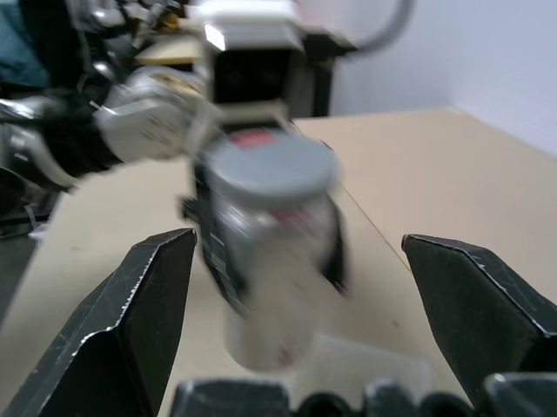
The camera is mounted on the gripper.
Looking at this photo, is the spot at pixel (134, 328) farther from the camera than the spot at pixel (219, 17)? Format: JSON
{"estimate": false}

the spot at pixel (472, 310) or the spot at pixel (377, 217) nearer to camera
Format: JSON
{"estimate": "spot at pixel (472, 310)"}

The spot at pixel (171, 142) vs the spot at pixel (265, 206): is the first one nearer the camera? Format: JSON
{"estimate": false}

camera to the spot at pixel (411, 256) distance pls
[cm] Format: JSON
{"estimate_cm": 10.1}

Measure how far the spot at pixel (265, 206) and the spot at pixel (134, 328) are from each other. [cm] Format: JSON
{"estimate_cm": 5.9}

